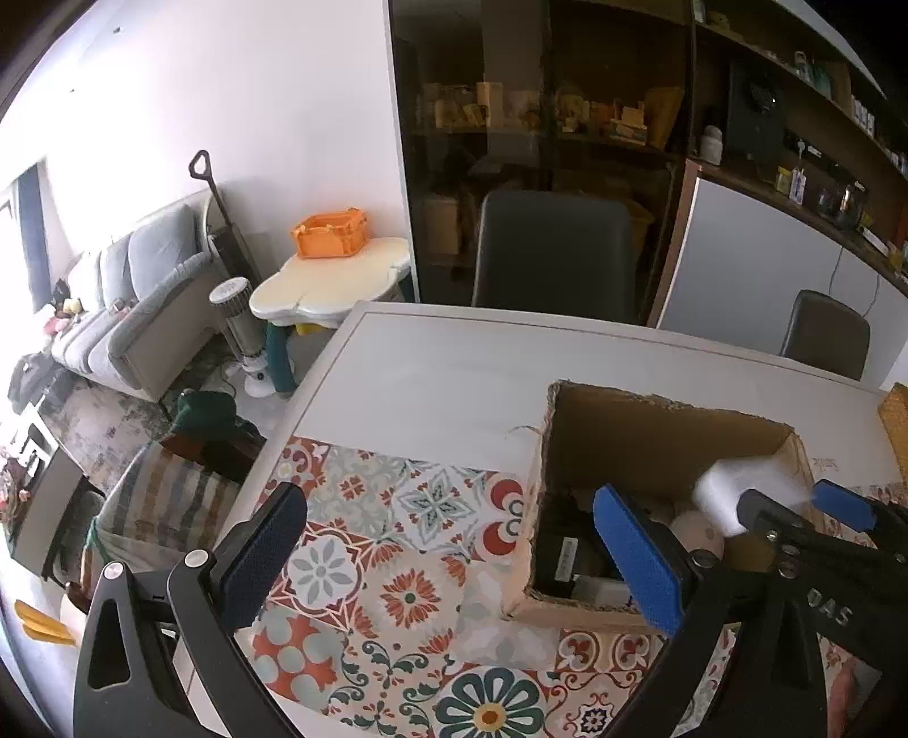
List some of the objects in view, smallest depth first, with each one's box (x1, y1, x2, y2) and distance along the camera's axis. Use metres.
1. beige round object: [669, 510, 724, 559]; 0.243 m
2. brown cardboard box: [502, 381, 813, 632]; 0.250 m
3. black office chair: [472, 190, 636, 322]; 0.752 m
4. brown cardboard box: [423, 194, 461, 255]; 1.058 m
5. orange plastic basket: [291, 208, 367, 258]; 1.234 m
6. black vacuum cleaner: [188, 149, 262, 288]; 1.307 m

